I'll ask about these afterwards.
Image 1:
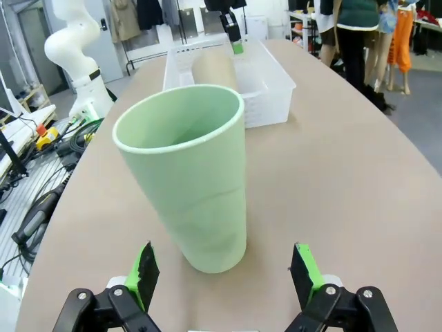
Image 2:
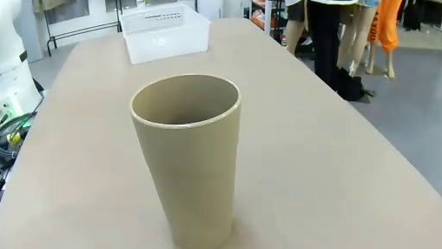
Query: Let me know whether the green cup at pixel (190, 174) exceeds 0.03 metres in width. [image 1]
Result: Yes
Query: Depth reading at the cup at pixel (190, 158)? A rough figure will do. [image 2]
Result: About 0.22 metres from the camera.
